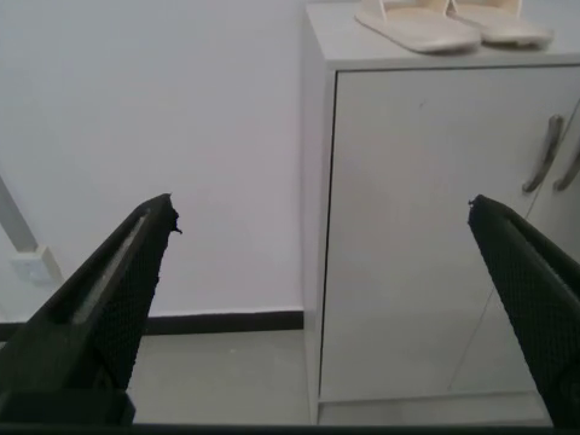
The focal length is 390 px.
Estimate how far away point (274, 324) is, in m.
0.777
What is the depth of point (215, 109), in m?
0.524
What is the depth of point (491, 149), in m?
0.331
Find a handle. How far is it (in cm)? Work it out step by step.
Location: (555, 121)
Edge pixels: (530, 193), (560, 116)
Apparent size = √((560 − 530)² + (193 − 116)²) = 83 px
Real size ≈ 7.1 cm
Distance = focal length × real size / apparent size = 390 × 7.1 / 83 = 33.4 cm
